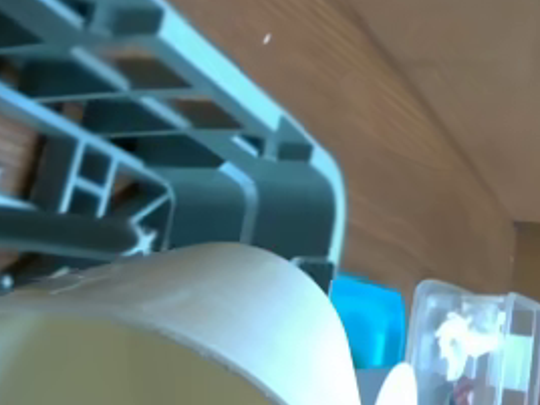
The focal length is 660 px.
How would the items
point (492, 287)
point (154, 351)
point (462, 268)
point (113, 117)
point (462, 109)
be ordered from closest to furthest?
point (154, 351)
point (113, 117)
point (462, 109)
point (462, 268)
point (492, 287)

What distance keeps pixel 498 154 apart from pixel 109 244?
713mm

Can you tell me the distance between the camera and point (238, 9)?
1.298 feet

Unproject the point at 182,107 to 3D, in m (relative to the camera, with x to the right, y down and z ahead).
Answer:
(-0.030, -0.033, 0.245)

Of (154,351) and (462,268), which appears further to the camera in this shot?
(462,268)

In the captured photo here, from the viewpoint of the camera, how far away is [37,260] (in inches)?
10.33

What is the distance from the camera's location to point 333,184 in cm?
28.1

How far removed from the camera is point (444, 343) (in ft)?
2.380

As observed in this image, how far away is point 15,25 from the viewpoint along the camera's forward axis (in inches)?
8.22

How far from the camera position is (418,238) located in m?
0.691

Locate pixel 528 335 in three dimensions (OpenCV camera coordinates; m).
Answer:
(0.382, 0.196, 0.912)

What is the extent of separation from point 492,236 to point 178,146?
0.830 meters

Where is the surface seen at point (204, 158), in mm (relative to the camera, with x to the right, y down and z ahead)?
(-26, -18, 283)

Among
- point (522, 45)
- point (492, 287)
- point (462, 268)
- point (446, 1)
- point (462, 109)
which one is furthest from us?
point (492, 287)

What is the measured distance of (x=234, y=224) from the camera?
303 mm

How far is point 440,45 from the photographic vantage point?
0.558 m

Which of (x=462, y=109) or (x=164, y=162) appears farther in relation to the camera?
(x=462, y=109)

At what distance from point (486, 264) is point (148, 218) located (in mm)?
777

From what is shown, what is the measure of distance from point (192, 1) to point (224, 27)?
2.9 cm

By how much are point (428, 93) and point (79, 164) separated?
46.6 cm

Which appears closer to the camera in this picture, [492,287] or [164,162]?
[164,162]

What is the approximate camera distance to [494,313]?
2.537 feet

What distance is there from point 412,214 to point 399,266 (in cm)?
5.9
